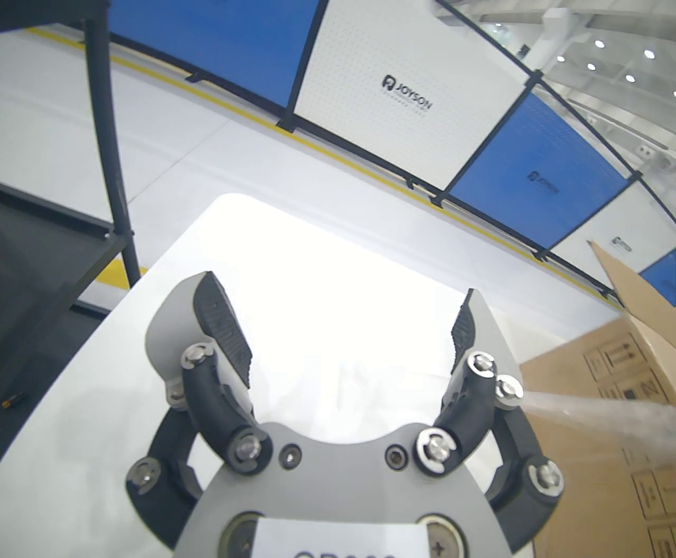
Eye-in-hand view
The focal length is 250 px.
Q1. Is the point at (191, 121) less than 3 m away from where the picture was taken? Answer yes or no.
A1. yes

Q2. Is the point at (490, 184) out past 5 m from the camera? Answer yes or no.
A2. no

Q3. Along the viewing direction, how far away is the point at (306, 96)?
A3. 1.80 m

